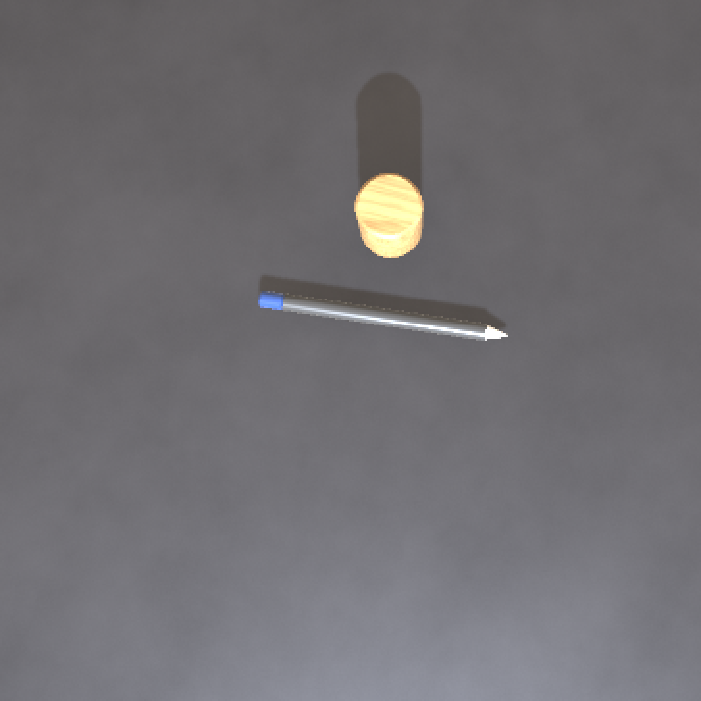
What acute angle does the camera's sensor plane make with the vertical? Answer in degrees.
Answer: 82
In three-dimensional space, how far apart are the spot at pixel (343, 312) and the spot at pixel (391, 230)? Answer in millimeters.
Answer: 53
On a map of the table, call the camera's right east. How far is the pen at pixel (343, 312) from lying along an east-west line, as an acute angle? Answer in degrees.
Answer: 9
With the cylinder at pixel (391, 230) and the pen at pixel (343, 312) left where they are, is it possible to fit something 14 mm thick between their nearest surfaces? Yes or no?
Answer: yes
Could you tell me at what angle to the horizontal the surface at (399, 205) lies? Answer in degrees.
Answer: 0
